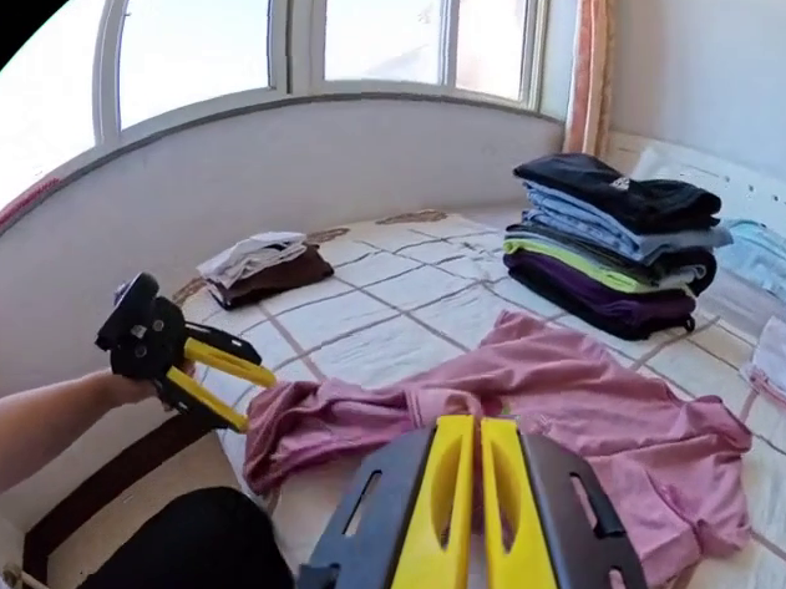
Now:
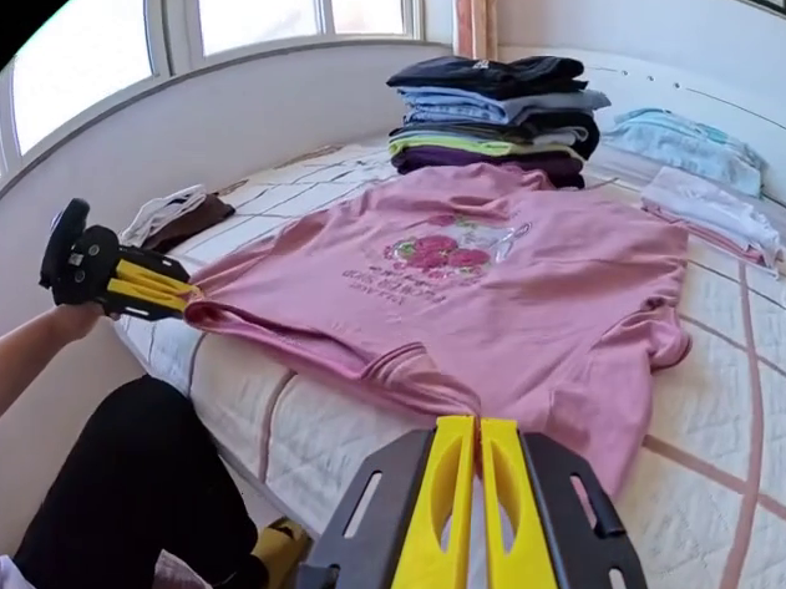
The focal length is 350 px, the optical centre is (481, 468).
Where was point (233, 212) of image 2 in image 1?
[331, 273]
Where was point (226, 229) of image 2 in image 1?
[321, 297]
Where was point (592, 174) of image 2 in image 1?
[699, 312]
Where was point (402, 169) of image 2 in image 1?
[513, 273]
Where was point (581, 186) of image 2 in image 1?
[689, 327]
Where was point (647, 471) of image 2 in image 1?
out of view
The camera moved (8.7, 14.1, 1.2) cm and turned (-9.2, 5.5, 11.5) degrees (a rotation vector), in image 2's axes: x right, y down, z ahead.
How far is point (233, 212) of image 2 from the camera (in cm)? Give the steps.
Same point in image 1: (331, 273)
Lens distortion: too large to triangulate
Estimated depth ~ 57.8 cm
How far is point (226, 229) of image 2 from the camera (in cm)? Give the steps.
Same point in image 1: (321, 297)
Lens distortion: too large to triangulate
Estimated depth ~ 51.3 cm
